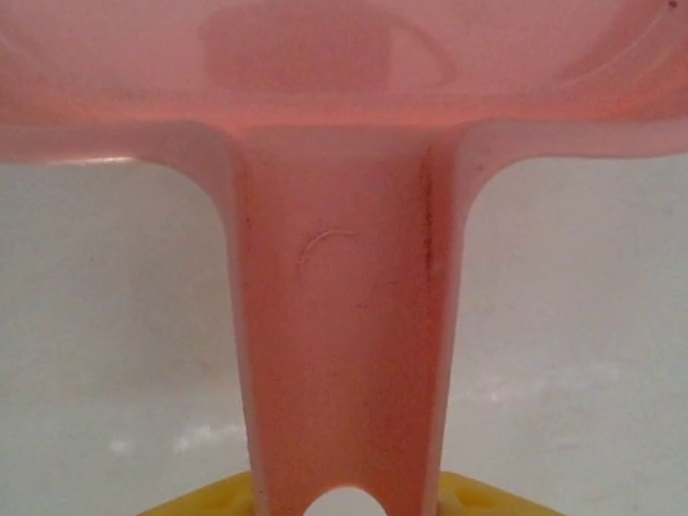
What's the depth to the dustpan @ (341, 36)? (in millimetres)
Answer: about 100 millimetres
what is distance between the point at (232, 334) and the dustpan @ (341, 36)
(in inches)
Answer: about 2.4 inches
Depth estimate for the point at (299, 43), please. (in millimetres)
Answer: about 99 millimetres
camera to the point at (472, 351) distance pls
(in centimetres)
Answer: about 13.0 centimetres
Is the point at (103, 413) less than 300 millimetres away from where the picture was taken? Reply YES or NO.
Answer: YES
